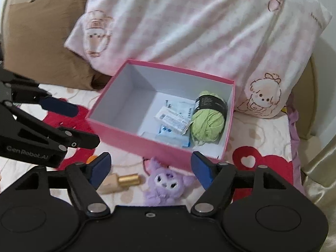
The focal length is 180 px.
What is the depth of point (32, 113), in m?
0.53
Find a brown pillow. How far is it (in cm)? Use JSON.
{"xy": [43, 43], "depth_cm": 52.4}
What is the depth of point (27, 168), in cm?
39.9
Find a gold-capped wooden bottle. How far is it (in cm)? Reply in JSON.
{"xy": [120, 181], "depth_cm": 36.2}
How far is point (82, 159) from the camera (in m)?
0.42
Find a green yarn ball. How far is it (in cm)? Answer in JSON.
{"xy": [206, 118], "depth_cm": 38.0}
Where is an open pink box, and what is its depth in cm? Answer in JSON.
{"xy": [127, 140], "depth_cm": 36.2}
